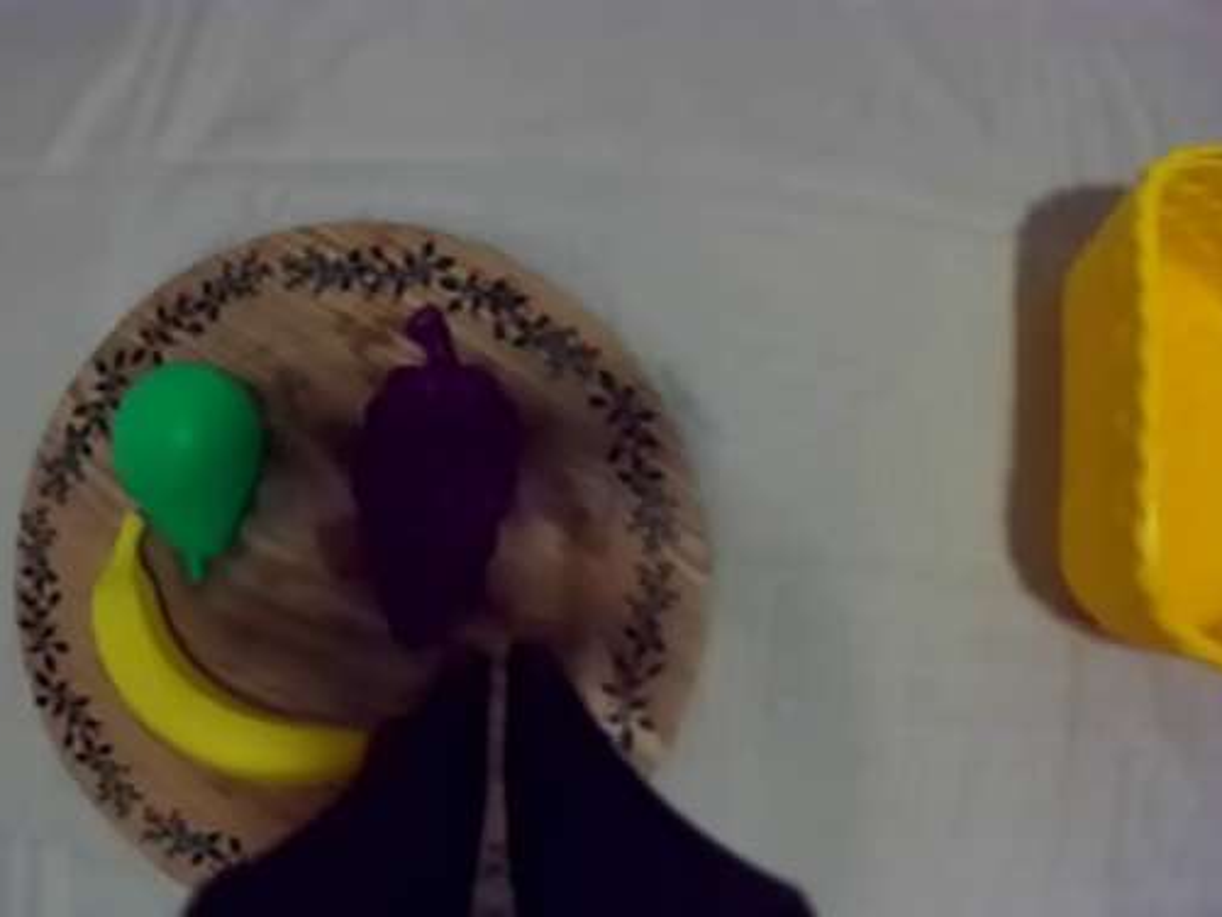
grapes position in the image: x=437, y=488
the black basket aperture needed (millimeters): Black basket not visible.
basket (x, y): x=1186, y=440
